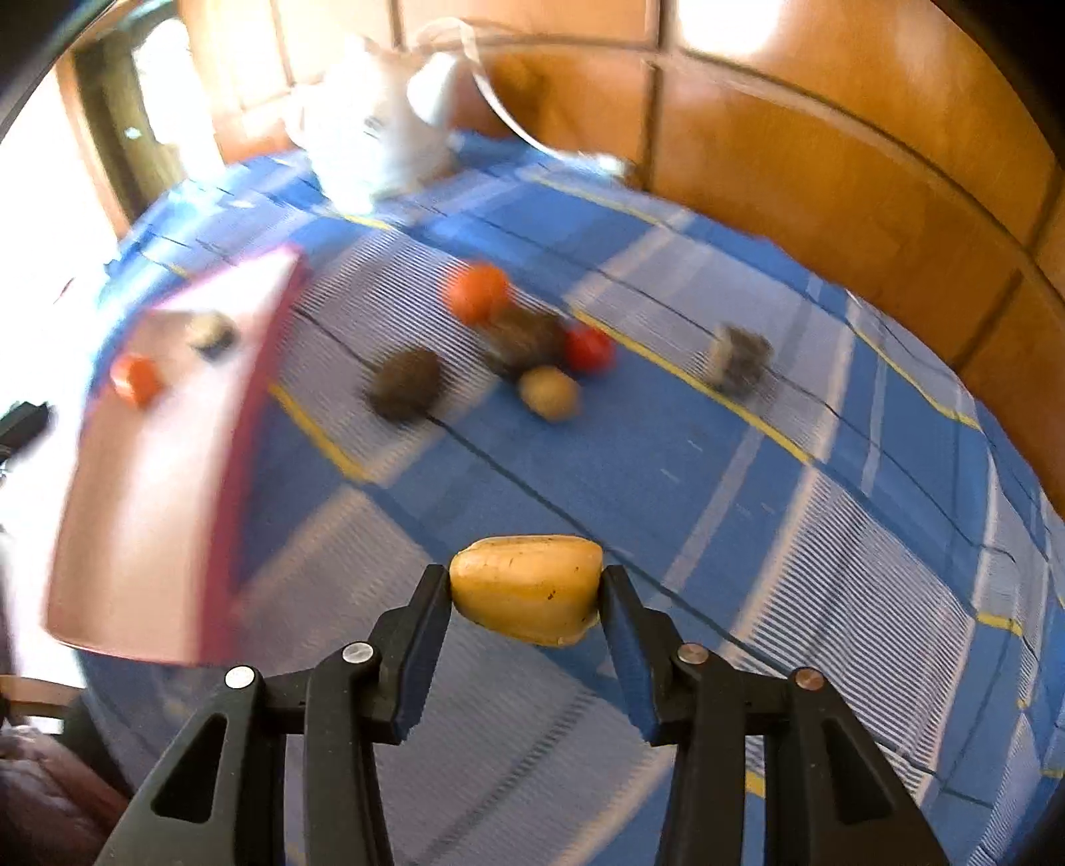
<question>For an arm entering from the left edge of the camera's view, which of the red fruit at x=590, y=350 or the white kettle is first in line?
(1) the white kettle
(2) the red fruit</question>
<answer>(1)</answer>
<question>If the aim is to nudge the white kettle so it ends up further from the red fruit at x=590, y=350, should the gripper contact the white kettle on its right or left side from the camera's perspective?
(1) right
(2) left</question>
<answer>(1)</answer>
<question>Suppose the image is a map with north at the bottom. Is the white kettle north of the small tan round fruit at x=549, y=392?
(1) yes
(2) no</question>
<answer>(2)</answer>
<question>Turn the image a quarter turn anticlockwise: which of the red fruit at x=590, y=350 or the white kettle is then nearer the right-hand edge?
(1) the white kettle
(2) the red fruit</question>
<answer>(2)</answer>
